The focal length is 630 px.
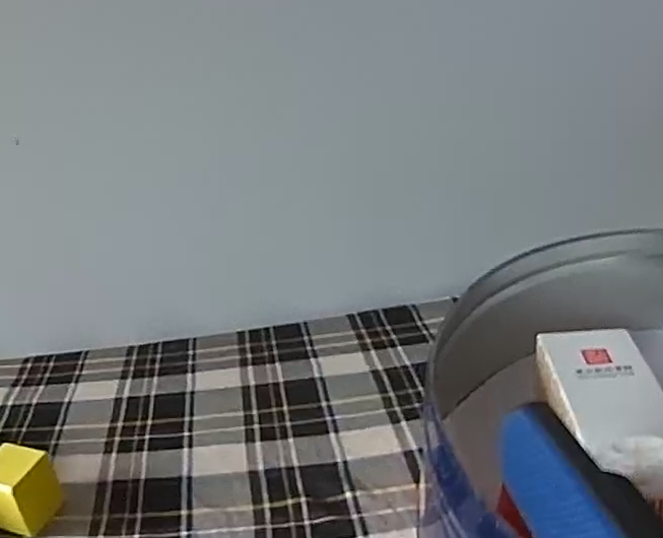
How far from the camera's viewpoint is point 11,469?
8.68 inches

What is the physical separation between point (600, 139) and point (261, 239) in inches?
9.76

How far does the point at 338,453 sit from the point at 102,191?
0.685ft

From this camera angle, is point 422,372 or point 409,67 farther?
point 409,67

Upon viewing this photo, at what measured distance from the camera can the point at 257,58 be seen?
1.132 feet

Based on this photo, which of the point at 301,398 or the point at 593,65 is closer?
the point at 301,398

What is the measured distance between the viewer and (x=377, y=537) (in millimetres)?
223

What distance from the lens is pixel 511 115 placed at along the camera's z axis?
38.6 centimetres

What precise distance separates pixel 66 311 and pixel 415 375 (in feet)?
0.723

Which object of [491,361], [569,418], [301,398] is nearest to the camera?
[569,418]

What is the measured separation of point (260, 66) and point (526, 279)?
0.191 metres

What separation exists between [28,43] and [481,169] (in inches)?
11.57

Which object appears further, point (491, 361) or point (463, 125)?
point (463, 125)

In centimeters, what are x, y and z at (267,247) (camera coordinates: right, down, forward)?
(-3.9, -1.3, 38.3)

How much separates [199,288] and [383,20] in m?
0.200

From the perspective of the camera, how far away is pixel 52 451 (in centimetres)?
27.7

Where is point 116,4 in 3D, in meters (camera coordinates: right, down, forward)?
(-0.121, -0.153, 0.320)

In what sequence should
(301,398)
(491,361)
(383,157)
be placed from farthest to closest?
(383,157) → (301,398) → (491,361)

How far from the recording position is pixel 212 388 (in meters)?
0.328

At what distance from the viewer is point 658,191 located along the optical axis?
0.433 m

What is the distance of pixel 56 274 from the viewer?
363mm

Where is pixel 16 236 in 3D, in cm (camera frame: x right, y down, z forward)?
(-19.5, -1.9, 35.2)

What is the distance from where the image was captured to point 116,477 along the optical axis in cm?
26.0
